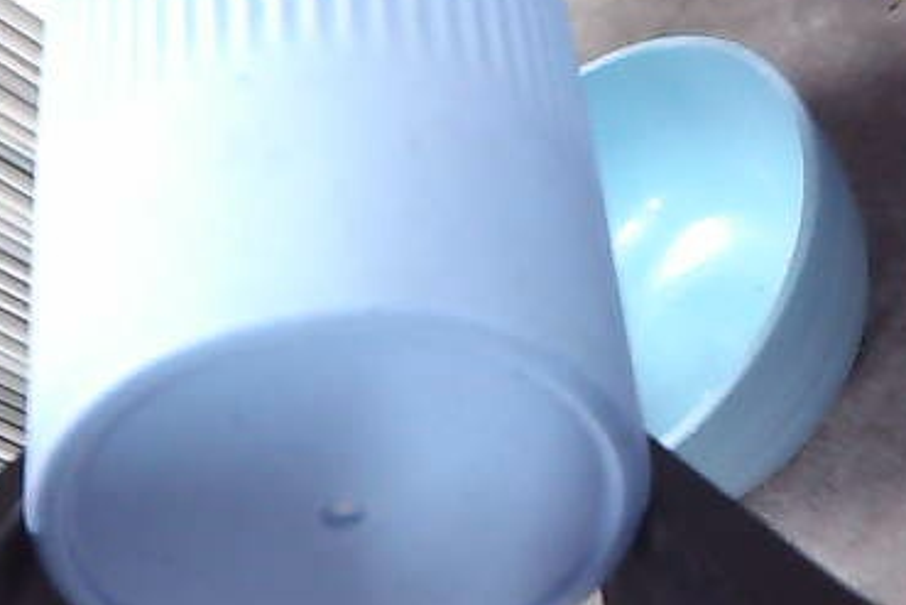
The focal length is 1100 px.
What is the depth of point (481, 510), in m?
0.095
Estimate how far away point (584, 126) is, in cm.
10.9
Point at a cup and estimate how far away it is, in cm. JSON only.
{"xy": [314, 177], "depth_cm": 8.7}
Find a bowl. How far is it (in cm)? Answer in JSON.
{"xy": [730, 246], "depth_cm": 27.7}
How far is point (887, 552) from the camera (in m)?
0.220
